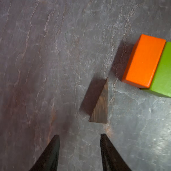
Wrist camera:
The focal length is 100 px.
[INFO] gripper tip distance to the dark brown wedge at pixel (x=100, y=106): 0.05 meters
